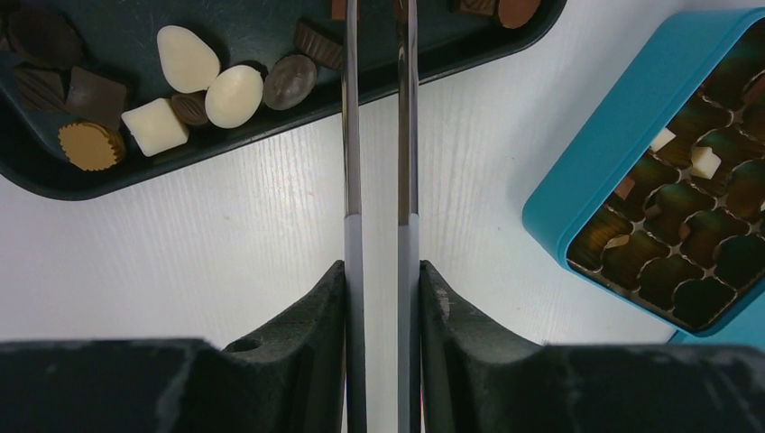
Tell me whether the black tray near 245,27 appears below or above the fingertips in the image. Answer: In the image, the black tray near 245,27 is above the fingertips.
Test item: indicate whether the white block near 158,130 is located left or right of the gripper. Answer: Easy: left.
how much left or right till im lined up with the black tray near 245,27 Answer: Approximately 8.0 cm to the left.
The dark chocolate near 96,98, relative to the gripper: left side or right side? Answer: Left for the dark chocolate near 96,98.
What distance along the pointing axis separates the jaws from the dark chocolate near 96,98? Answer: Roughly 10.7 cm.
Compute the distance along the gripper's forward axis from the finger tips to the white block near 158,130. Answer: About 10.2 cm.
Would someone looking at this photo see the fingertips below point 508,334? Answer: No.
